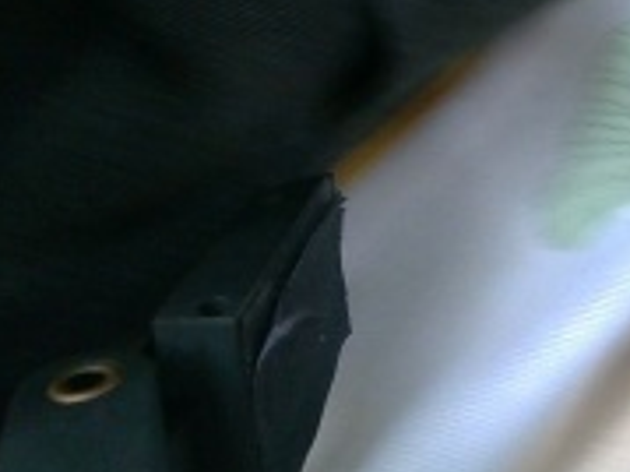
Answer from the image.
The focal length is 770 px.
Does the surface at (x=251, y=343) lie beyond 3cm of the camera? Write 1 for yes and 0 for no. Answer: 1
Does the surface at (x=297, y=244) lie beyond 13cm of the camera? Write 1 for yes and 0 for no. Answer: 0
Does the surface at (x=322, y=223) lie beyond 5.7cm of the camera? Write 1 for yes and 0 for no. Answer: 1
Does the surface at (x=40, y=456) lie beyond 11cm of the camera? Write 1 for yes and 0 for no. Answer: 0
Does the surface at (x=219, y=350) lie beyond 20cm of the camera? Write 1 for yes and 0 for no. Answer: 0
